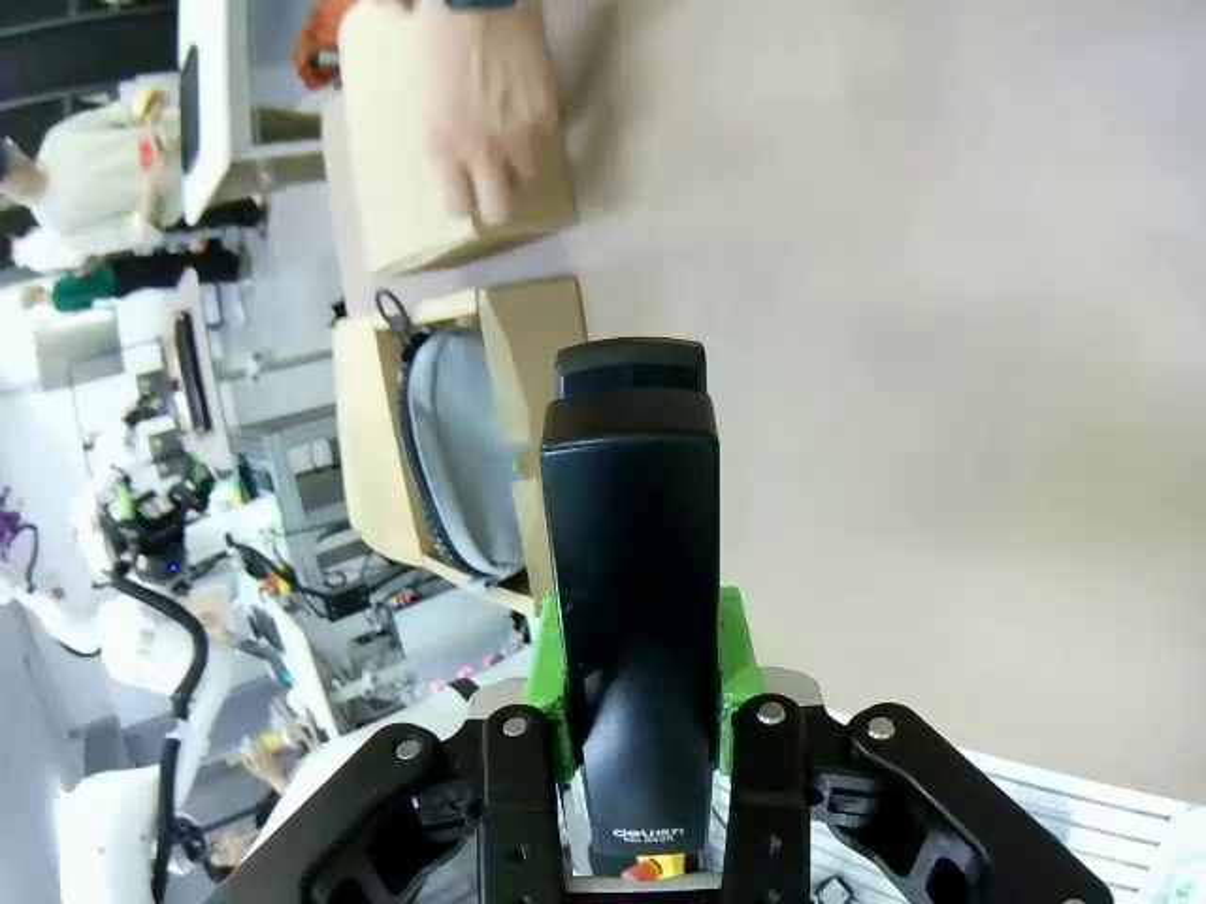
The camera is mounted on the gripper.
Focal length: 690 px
Not the length, the width: how wide is the black stapler in centimeters? Just the number.
2.6
From this vantage point, how far off is the black stapler in centimeters? Just the number.
10.7
